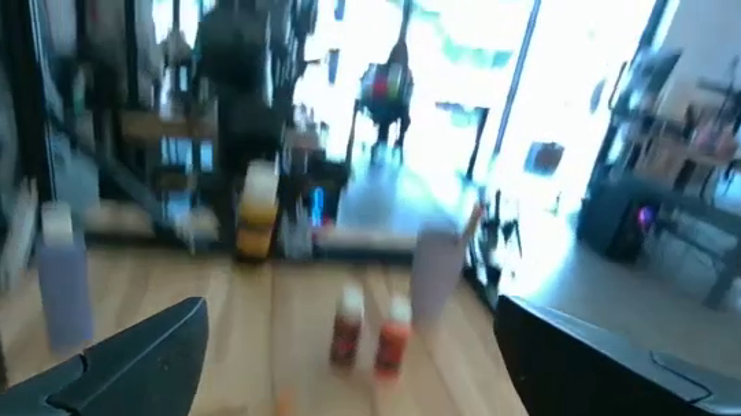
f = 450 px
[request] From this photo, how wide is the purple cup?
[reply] It measures about 6.7 centimeters.
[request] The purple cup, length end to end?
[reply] Best guess, 15.1 centimeters.
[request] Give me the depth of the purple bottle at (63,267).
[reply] 47.1 centimeters, roughly.
